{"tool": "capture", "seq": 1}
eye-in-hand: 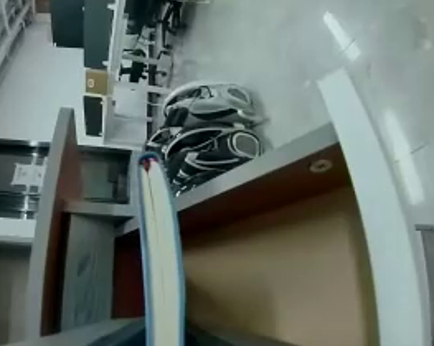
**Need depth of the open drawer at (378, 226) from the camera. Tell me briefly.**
It's roughly 7 centimetres from the lens.

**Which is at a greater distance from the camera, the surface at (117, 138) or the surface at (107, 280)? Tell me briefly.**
The surface at (117, 138), it's more distant.

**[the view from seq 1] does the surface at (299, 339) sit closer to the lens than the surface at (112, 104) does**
yes

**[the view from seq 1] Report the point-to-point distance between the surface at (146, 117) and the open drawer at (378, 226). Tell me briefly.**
approx 409 centimetres

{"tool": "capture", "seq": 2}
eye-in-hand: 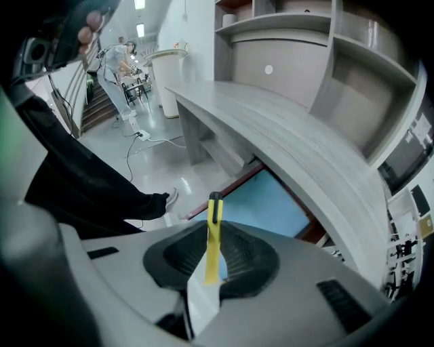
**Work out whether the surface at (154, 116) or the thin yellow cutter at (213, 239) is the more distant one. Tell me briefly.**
The farther one is the surface at (154, 116).

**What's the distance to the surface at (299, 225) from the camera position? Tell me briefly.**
16 centimetres.

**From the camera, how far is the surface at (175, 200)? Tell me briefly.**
77 centimetres, roughly.

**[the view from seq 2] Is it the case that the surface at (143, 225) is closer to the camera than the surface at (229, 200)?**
no

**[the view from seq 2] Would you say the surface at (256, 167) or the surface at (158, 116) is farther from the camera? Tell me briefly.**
The surface at (158, 116) is farther.

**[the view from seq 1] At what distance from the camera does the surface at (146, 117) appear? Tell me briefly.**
Estimated at 387 centimetres.

